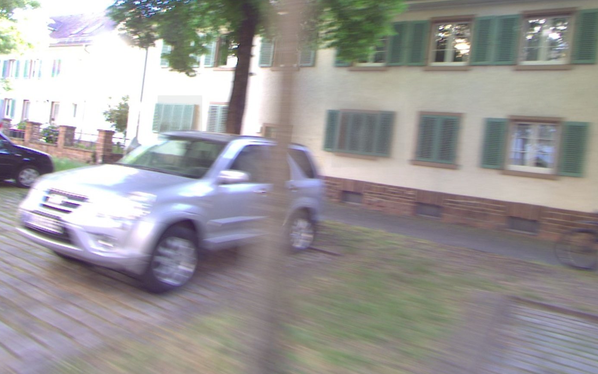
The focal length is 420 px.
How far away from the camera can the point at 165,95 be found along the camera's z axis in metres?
18.5

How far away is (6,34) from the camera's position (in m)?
19.1

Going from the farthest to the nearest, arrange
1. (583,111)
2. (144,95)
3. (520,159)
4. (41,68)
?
(41,68), (144,95), (520,159), (583,111)

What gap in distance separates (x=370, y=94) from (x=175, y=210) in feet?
34.8

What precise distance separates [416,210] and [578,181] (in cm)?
421

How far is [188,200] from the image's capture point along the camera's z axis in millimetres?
4297

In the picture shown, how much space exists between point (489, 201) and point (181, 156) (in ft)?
30.8

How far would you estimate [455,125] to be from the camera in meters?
12.3

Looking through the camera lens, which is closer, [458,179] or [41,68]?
[458,179]

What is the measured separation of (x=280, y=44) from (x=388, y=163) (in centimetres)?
1161

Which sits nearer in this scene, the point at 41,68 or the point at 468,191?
the point at 468,191

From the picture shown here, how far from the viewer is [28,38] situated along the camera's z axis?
19.4 metres

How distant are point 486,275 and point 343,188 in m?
7.90

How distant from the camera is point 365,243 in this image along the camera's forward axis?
7.60 meters

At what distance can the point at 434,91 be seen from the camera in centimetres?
1264

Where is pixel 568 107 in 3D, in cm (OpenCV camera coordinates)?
(697, -197, 1091)

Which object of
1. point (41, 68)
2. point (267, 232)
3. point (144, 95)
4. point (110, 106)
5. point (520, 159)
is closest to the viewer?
point (267, 232)

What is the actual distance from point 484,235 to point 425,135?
3.49 meters

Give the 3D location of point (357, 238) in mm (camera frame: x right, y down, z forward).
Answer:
(1063, 882, 7697)

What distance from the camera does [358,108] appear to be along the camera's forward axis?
45.5ft

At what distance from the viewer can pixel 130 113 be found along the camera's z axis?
1964 cm

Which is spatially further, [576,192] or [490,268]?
[576,192]

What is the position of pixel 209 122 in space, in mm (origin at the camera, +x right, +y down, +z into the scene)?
(-3632, -2537, 17071)
